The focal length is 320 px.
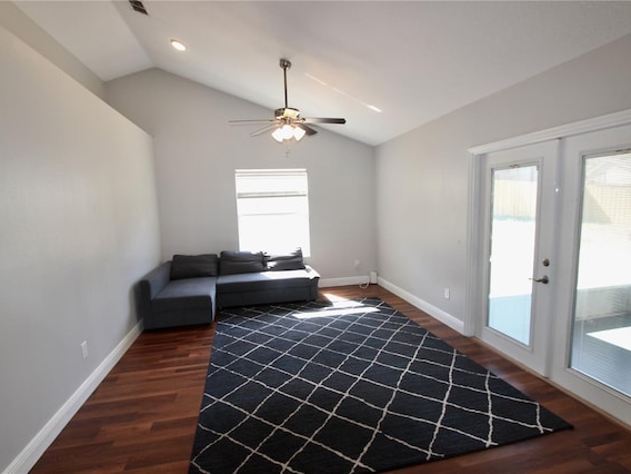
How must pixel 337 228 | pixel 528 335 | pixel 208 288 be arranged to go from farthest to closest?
1. pixel 337 228
2. pixel 208 288
3. pixel 528 335

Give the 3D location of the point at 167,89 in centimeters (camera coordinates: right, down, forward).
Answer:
(-231, -229, 491)

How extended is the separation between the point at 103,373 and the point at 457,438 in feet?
9.75

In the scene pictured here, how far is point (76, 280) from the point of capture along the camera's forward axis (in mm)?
2537

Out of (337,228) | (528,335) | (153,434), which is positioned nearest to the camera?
(153,434)

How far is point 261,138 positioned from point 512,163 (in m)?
3.73

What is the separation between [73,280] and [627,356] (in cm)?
408

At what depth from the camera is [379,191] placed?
5625 mm

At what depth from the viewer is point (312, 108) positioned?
14.9ft

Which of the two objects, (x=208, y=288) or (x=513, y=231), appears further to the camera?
(x=208, y=288)

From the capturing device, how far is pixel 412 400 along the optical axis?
246cm

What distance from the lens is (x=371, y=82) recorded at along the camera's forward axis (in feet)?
10.8

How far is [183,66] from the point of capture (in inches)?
174

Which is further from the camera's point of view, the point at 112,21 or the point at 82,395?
the point at 112,21

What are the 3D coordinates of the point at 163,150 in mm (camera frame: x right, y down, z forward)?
(-2395, -1360, 4987)

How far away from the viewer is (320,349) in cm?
333

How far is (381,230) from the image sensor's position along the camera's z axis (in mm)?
5649

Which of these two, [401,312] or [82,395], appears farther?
[401,312]

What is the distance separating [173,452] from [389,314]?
9.83 feet

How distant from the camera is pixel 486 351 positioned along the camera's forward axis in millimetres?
3247

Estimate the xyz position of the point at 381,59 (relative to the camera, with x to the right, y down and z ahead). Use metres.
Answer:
(0.59, -1.57, 2.81)

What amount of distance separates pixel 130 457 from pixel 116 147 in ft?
9.88

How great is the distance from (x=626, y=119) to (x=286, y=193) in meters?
4.35
